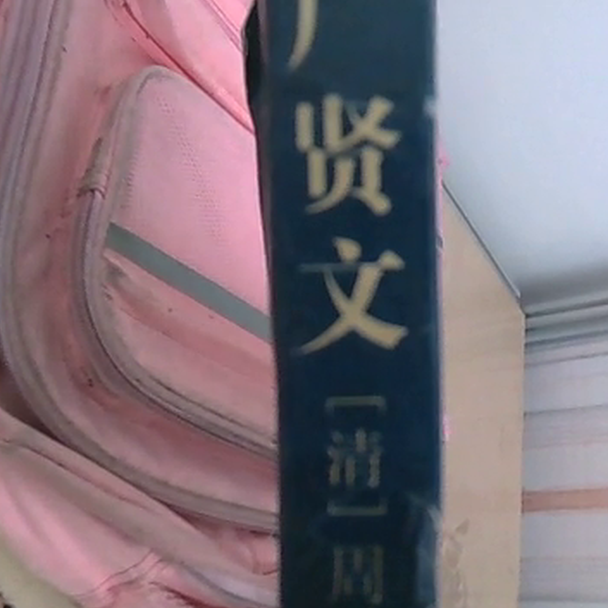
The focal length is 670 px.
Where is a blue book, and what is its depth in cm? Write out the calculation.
Position in the image: (338, 66)
Edges: (280, 407), (440, 404)
Span in the image = √((440 − 280)² + (407 − 404)²) = 160 px
True span ≈ 1.1 cm
Distance = focal length × true span / span in the image = 670 × 1.1 / 160 = 4.6 cm
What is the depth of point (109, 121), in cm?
24.3
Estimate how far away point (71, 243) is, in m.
0.230
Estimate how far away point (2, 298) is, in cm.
22.2
